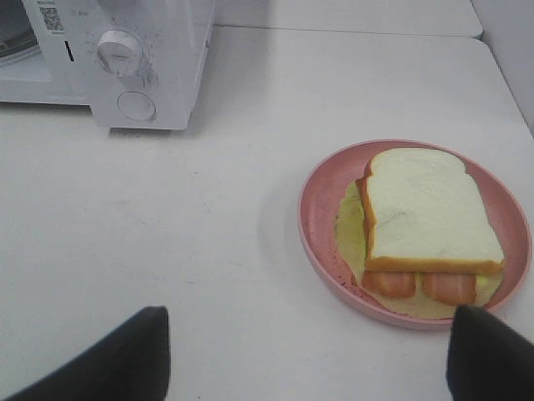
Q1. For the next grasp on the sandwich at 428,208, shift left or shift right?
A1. right

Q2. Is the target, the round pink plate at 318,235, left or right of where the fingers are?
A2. right

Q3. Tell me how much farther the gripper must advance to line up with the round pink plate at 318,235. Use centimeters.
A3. 30.4

